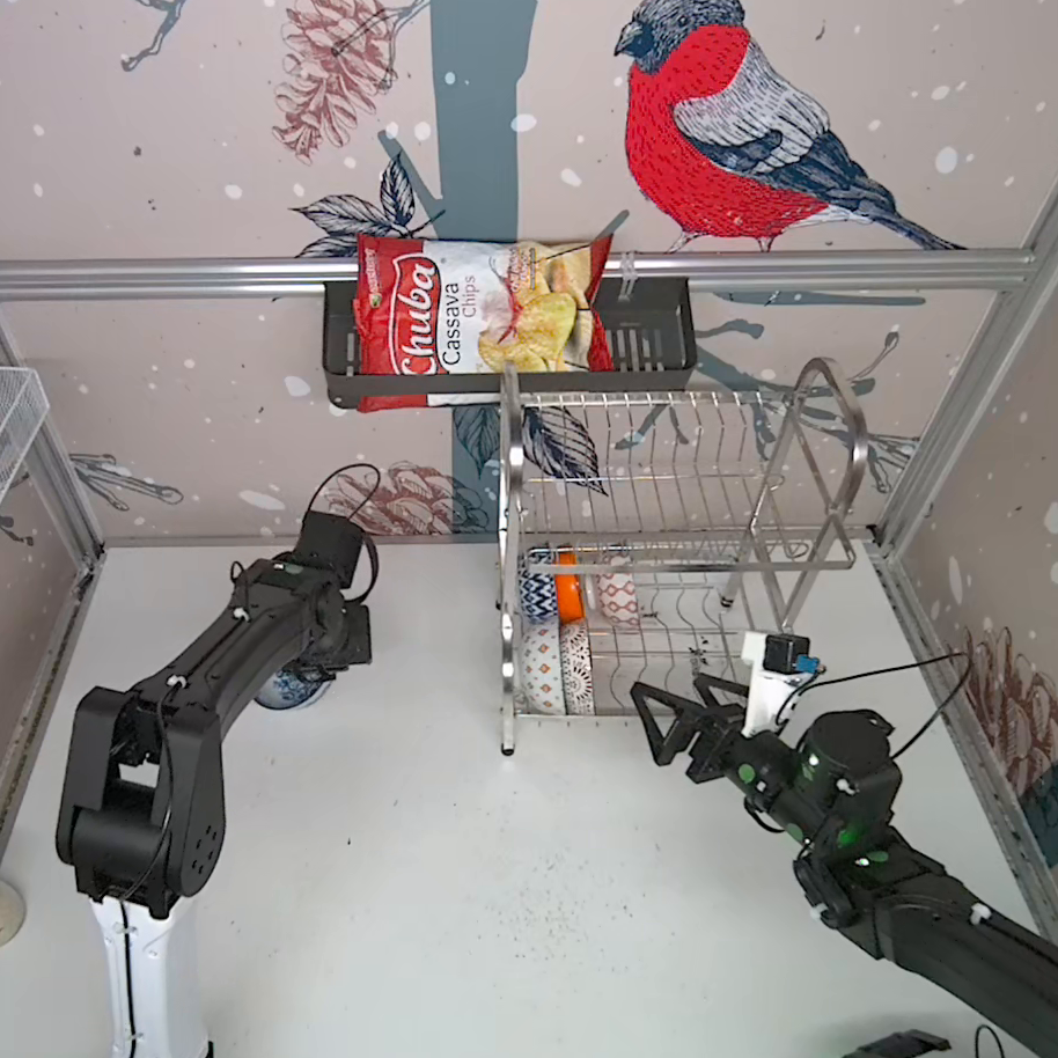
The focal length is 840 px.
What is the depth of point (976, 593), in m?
1.121
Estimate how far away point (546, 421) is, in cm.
116.4
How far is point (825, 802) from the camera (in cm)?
65.2
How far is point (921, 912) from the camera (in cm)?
57.7
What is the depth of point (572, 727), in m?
0.974
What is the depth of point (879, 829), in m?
0.660
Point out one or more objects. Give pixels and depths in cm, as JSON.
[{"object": "orange plastic bowl", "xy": [571, 603], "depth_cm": 101.3}]
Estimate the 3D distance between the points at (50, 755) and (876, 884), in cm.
90.7
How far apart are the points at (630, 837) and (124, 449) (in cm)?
84.5
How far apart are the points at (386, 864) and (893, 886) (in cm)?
50.3
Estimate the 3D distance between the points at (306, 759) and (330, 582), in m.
0.333
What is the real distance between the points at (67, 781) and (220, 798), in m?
0.098
